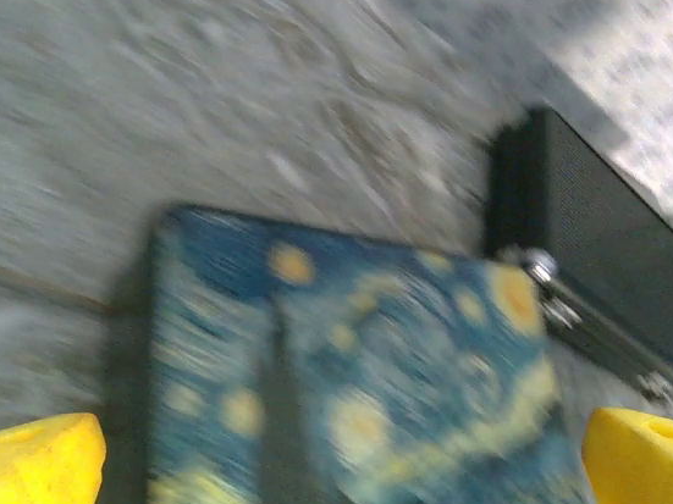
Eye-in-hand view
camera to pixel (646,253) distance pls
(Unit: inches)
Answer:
19.4
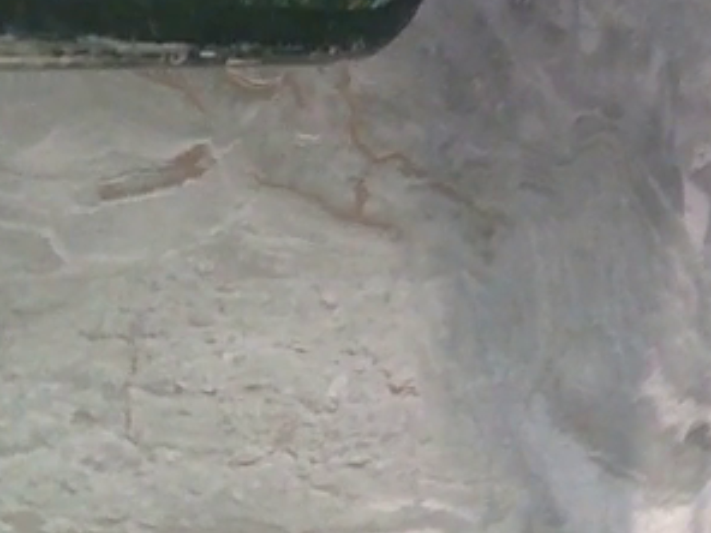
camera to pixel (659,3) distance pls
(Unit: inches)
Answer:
11.8
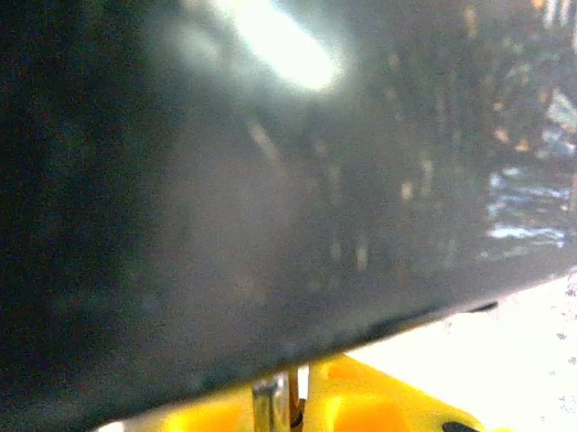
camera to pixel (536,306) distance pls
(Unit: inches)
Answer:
17.7
